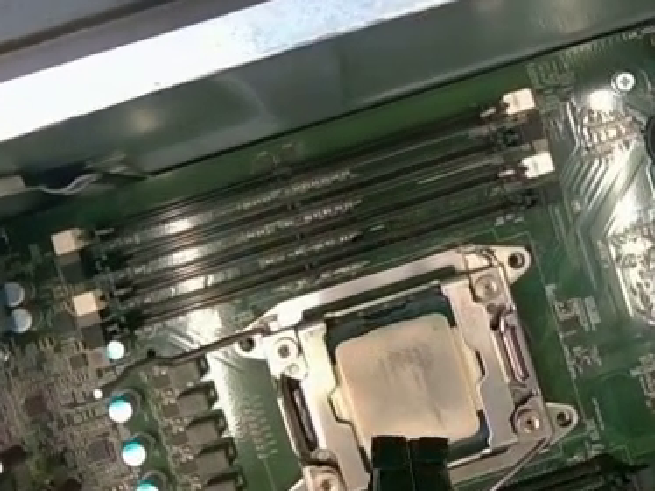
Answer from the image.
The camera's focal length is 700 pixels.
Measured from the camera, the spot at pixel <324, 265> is 9.1in away.
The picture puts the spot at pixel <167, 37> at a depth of 3.3in.
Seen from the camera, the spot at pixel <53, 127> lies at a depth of 3.4in.
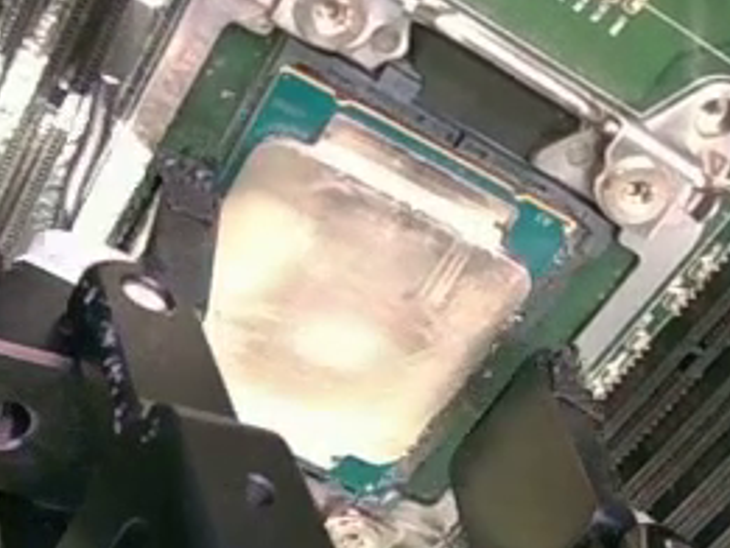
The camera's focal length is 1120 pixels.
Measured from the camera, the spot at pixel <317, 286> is 5.8in away.
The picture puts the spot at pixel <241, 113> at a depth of 5.6in.
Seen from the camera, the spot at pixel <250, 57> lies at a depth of 5.5in.
